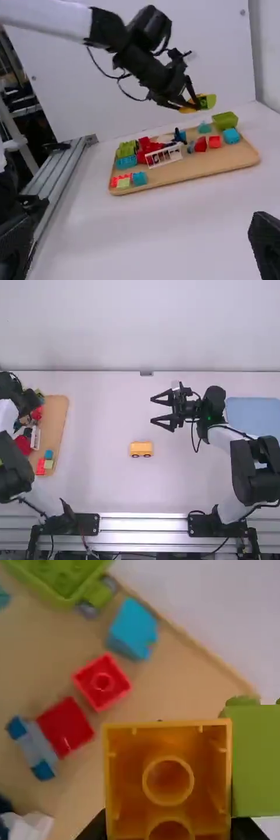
In this image, the depth of the orange brick at (168,796) is roughly 7.6 centimetres.
The depth offset of the spot at pixel (122,702) relative to the spot at pixel (200,763) is 16.1 centimetres.
The range from the camera to the spot at pixel (246,833) is 6.9 centimetres.
